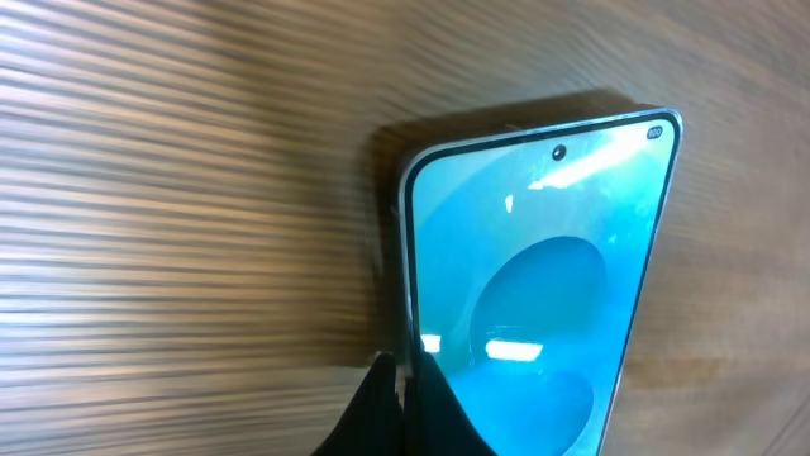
> tool tip to the phone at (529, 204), in tool frame
27 mm right / 39 mm up / 10 mm forward.
